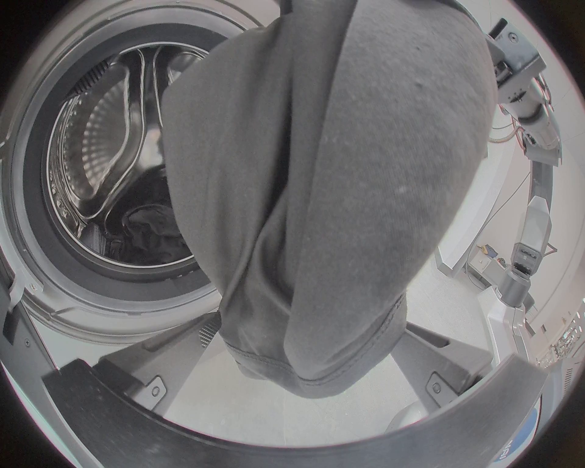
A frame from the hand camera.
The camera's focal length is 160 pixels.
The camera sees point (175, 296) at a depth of eighteen centimetres.
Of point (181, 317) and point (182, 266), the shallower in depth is point (181, 317).
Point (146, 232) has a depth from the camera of twenty-one centimetres.
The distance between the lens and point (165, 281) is twenty centimetres.
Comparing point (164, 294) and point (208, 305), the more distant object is point (208, 305).
